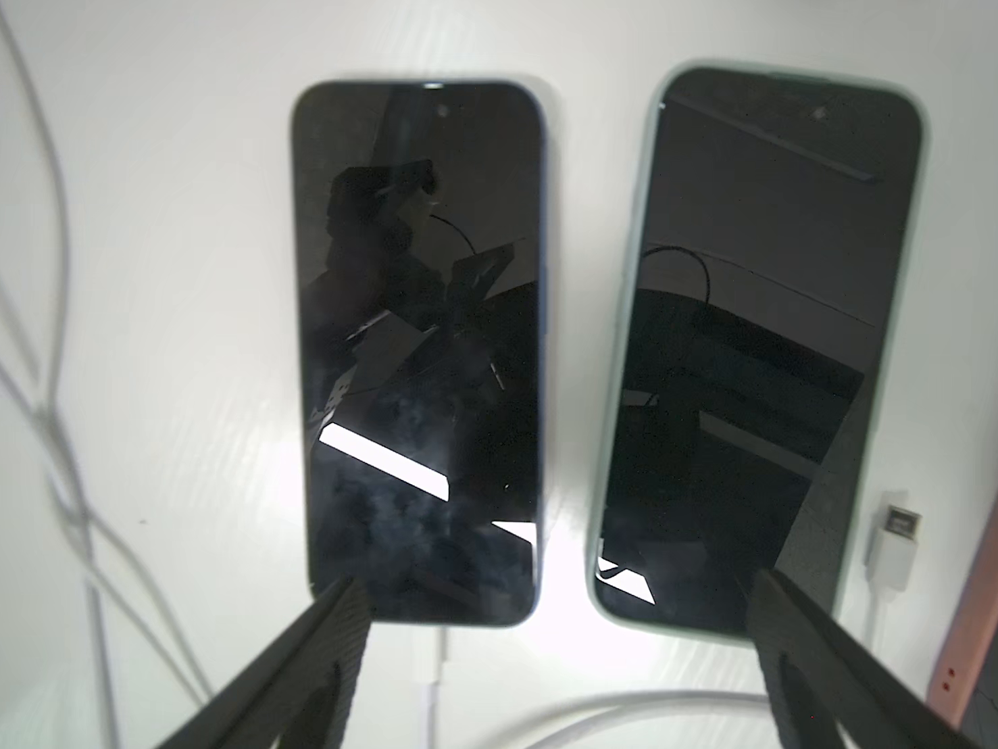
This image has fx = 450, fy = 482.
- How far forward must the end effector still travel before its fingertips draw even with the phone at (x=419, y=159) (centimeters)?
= 7.4
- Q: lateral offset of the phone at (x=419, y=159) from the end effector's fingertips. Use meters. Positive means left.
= +0.040
